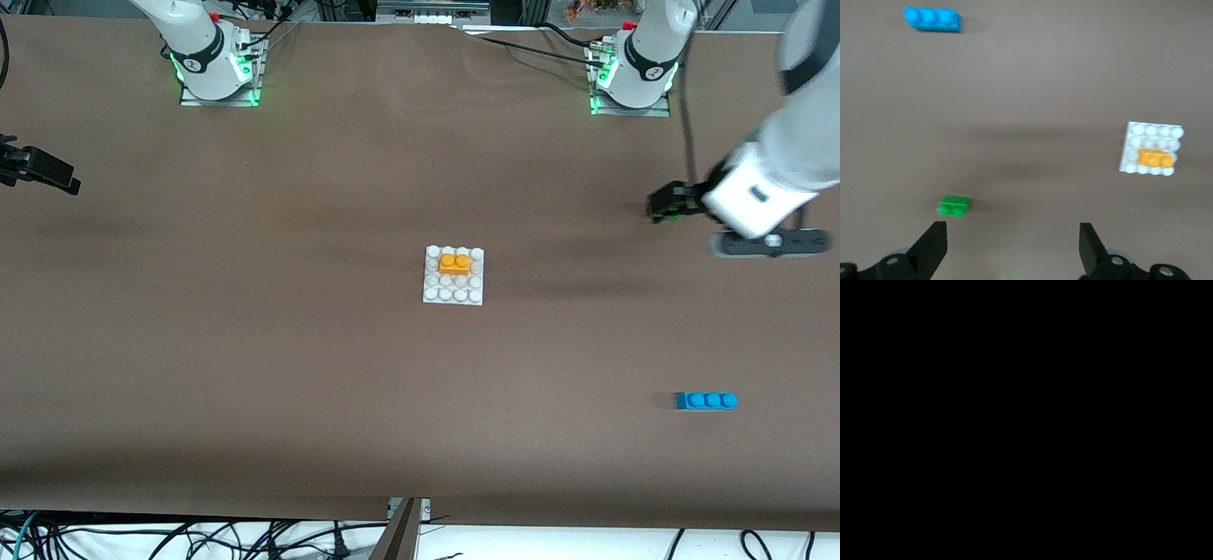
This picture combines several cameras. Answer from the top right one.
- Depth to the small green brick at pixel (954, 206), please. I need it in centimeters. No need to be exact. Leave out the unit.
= 54
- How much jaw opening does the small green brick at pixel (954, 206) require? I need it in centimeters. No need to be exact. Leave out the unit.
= 8
